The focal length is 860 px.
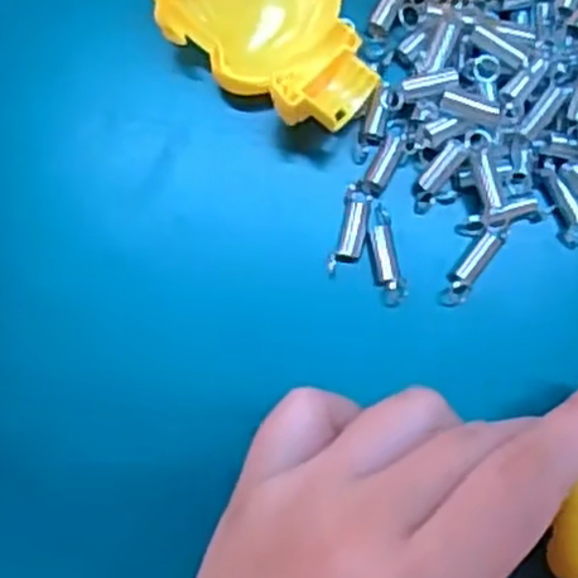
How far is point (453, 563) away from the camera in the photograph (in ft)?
0.613

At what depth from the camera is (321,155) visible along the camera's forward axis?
0.271 m

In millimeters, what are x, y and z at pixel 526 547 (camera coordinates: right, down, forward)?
(55, 60, 192)

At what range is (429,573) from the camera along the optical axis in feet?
0.610

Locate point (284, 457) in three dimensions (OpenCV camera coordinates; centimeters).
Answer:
(-0.1, 4.5, 22.6)

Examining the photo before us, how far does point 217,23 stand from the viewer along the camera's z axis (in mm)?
243

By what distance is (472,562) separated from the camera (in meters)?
0.188

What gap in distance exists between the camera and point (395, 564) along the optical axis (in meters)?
0.188

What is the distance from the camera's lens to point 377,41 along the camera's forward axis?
0.825 ft

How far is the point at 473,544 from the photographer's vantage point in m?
0.189

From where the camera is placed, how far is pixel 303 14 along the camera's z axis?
0.247m

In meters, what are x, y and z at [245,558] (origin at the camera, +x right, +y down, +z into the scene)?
(-0.011, 0.068, 0.213)
